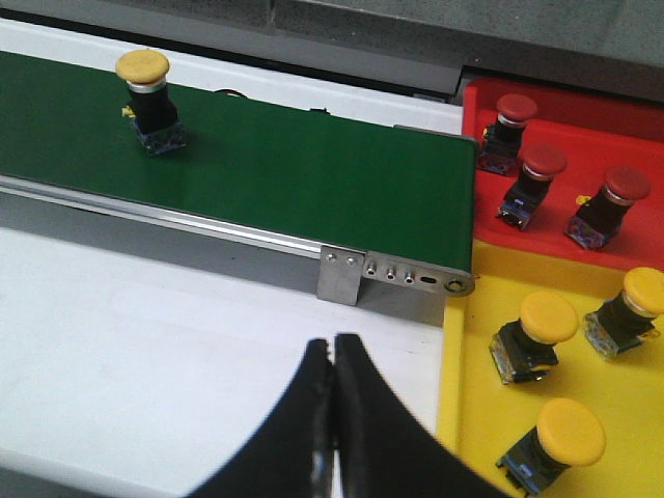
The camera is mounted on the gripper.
### nearest to the jaws — the yellow tray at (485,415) or the yellow button at (571,433)?
For the yellow tray versus the yellow button at (571,433), the item nearer the tool tip is the yellow button.

### After going 62 cm forward, am I still short of the red button at (517,108)? True or false?
false

### how far sideways is the red button at (517,108) from the tool tip
Compared with the fingertips, the red button at (517,108) sits off to the side by 17 cm right.

### End effector frame, image vertical: up or down toward the red button at (517,108)?
In the camera picture, the vertical way to aim at the red button at (517,108) is up.

